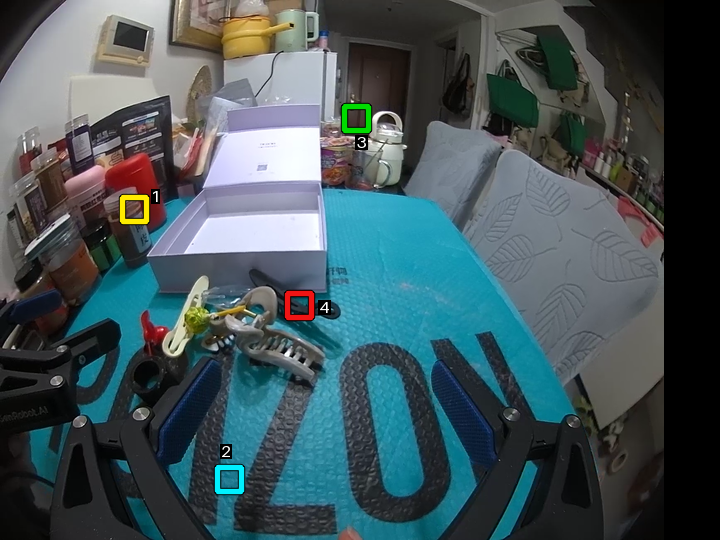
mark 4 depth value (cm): 26
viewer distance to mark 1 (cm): 29
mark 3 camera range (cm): 325
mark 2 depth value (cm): 14
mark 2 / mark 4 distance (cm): 18
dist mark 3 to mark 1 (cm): 386
